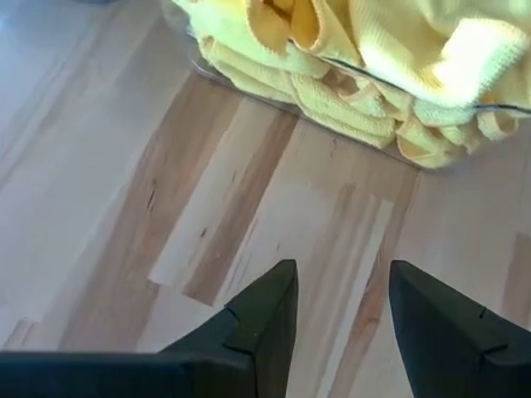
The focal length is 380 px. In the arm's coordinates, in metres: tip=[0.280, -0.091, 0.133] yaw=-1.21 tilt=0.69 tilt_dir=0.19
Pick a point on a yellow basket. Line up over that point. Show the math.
Yellow basket: at (406, 70)
Where the gripper would land: (299, 315)
Error right in the image: about 0.042 m
Error up in the image: about 0.109 m
Image right, in the arm's axes = (cos(yaw), sin(yaw)) = (cos(-1.21), sin(-1.21)) = (0.353, -0.936)
Image up, in the arm's axes = (-sin(yaw), cos(yaw)) = (0.936, 0.353)
Move = error right * image right + error up * image up = 0.042 * (0.353, -0.936) + 0.109 * (0.936, 0.353) = (0.117, -0.001) m
Goal = tip + move = (0.280, -0.091) + (0.117, -0.001) = (0.397, -0.092) m
Distance to move = sqrt(0.117^2 + (-0.001)^2) = 0.117 m
Lined up before moving (within 0.02 m)? 0.117 >= 0.02, so no
